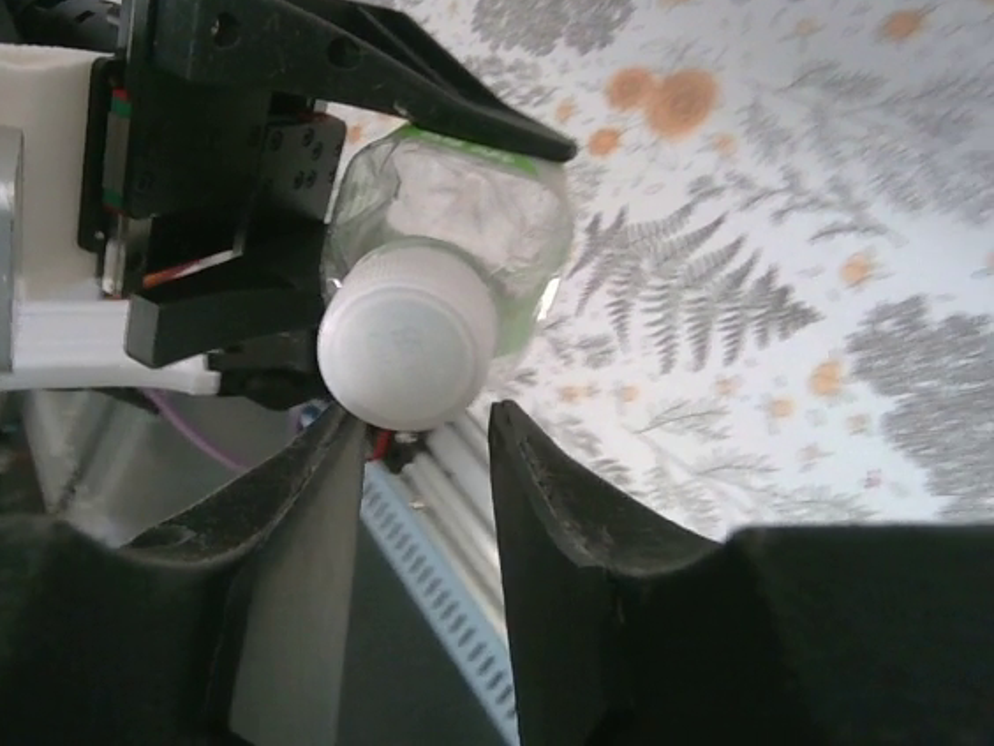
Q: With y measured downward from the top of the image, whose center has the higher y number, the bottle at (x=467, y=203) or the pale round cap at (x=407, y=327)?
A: the pale round cap
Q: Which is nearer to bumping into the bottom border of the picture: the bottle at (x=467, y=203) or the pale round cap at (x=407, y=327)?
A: the pale round cap
